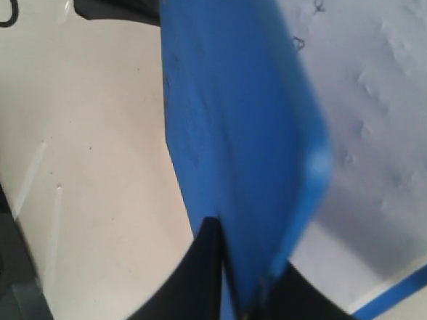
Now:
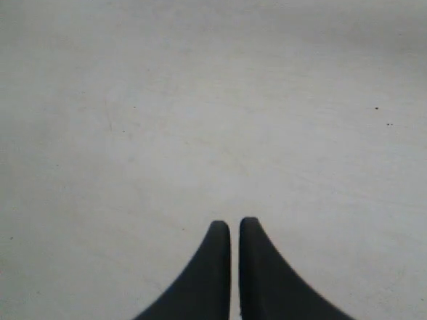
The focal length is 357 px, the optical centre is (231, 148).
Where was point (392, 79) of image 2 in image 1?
out of view
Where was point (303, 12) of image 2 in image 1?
out of view
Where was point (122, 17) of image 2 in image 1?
out of view
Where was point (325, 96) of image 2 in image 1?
out of view
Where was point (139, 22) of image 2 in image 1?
out of view
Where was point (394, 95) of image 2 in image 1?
out of view
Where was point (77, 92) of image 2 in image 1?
out of view
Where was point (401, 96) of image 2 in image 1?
out of view
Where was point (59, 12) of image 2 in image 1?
out of view
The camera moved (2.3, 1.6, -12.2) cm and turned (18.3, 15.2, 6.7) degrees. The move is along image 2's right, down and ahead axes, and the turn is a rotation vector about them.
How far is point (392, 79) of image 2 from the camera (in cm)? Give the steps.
In image 1: out of view, so can't triangulate
Estimated depth: about 29.1 cm
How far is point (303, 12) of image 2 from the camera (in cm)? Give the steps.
In image 1: out of view, so can't triangulate
Estimated depth: about 35.9 cm
